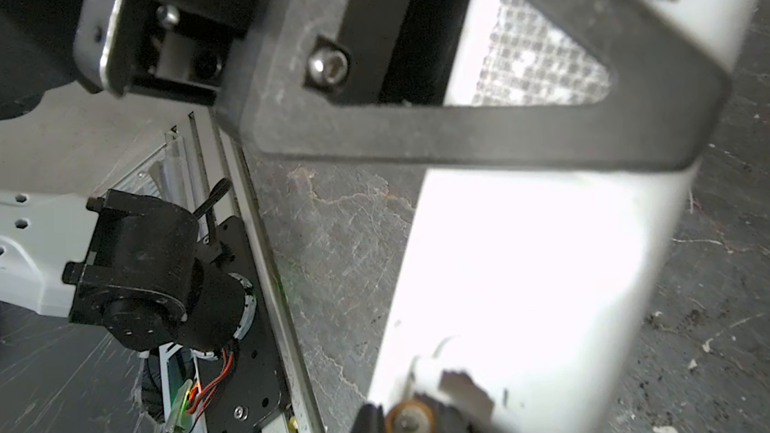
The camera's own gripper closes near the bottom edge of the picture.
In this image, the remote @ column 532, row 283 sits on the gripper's right.
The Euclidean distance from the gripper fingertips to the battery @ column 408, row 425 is 0.5 inches.
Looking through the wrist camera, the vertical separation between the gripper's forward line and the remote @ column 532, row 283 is 1.2 inches up.
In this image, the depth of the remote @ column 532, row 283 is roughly 3.4 inches.
